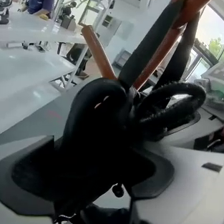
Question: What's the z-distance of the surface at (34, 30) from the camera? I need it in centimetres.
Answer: About 35.5 centimetres.

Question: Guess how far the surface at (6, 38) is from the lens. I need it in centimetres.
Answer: Its depth is about 22.9 centimetres.

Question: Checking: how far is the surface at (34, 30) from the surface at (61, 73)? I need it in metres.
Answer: Just about 0.642 metres.

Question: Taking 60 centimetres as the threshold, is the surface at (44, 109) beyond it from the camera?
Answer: yes

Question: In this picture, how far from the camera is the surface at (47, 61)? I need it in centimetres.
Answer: 96.0 centimetres.

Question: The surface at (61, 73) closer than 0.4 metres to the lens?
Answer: no

